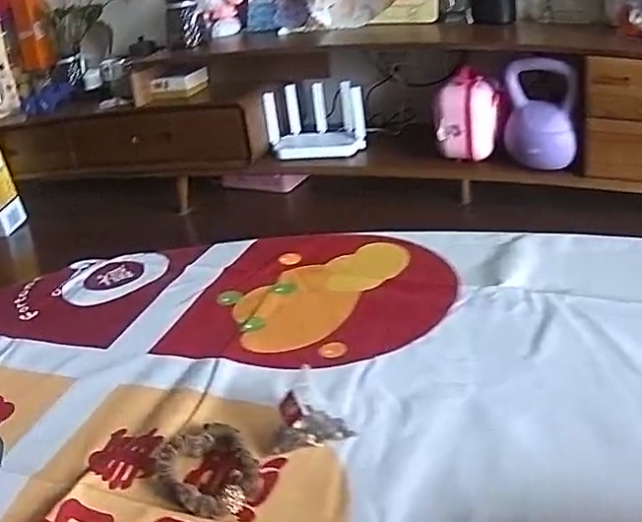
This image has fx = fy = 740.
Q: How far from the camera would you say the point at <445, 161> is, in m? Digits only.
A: 1.71
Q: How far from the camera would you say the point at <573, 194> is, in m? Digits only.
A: 1.71
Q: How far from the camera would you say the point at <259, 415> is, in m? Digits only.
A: 0.45
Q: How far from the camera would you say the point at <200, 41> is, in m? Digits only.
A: 1.90
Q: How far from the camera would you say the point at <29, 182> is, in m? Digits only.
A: 2.19
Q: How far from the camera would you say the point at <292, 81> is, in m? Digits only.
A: 1.85
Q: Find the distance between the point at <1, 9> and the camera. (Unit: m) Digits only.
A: 2.13
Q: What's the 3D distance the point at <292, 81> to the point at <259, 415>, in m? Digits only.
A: 1.51
